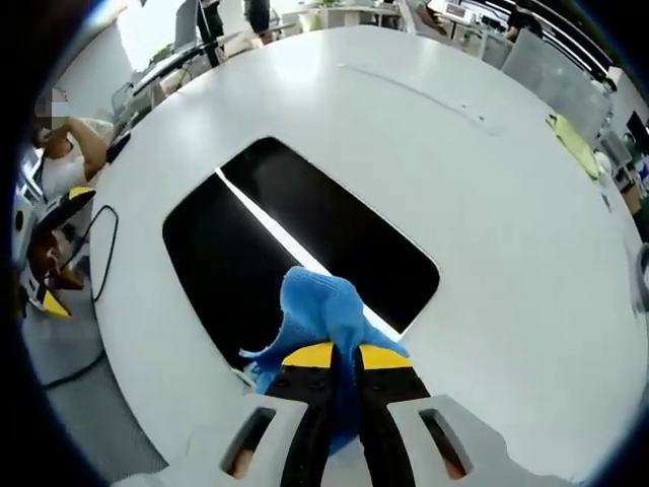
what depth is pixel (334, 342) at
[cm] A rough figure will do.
It's about 11 cm away.
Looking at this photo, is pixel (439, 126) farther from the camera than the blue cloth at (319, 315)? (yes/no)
yes
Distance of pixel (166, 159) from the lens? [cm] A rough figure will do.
I'd estimate 23 cm.
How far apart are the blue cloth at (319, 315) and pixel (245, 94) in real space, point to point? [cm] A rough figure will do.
roughly 37 cm
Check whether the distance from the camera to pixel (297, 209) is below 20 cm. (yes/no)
yes
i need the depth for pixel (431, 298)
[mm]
141 mm.
